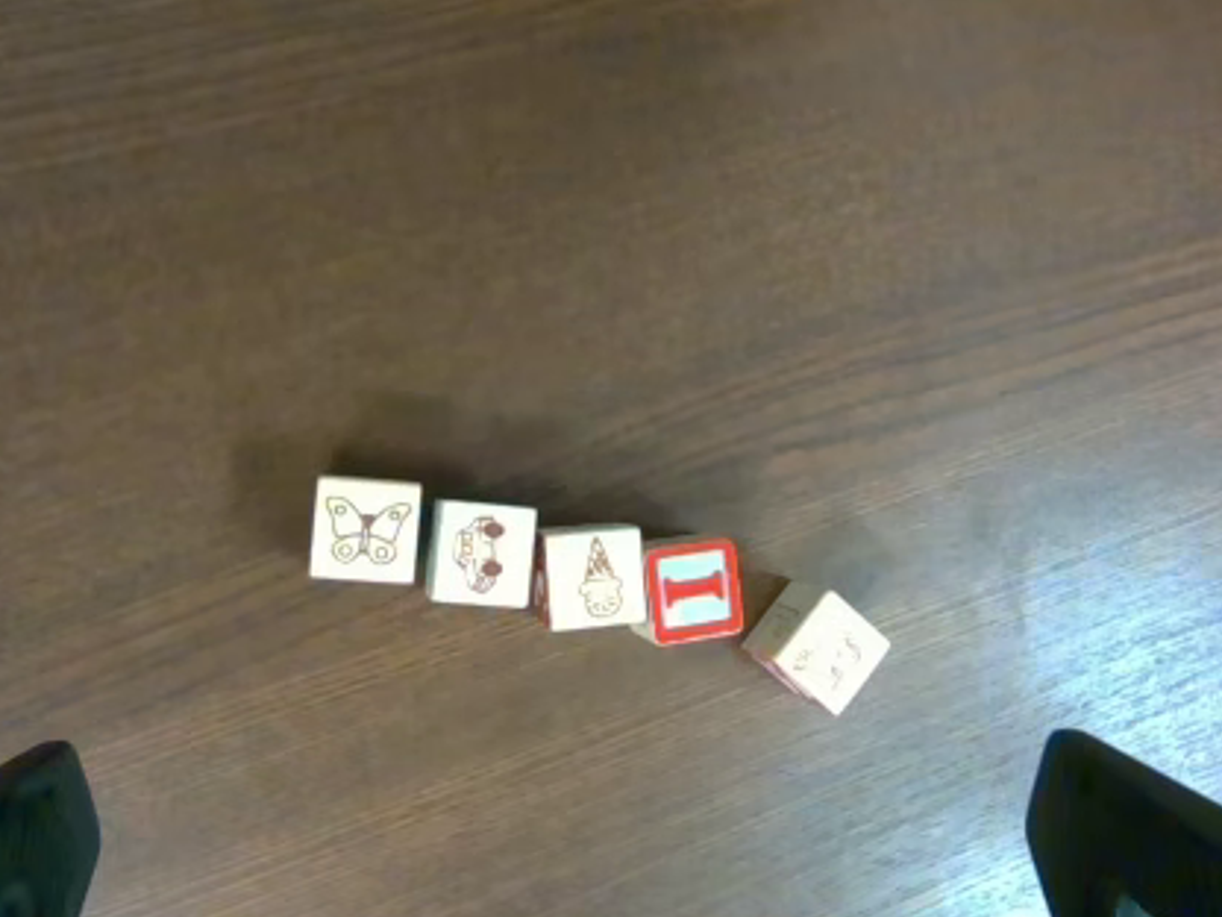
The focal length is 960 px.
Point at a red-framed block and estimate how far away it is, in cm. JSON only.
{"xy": [697, 595], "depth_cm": 30.0}
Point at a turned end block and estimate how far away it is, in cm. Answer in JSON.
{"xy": [821, 651], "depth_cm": 30.8}
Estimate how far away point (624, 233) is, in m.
0.33
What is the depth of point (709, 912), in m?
0.33
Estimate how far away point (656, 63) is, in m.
0.34
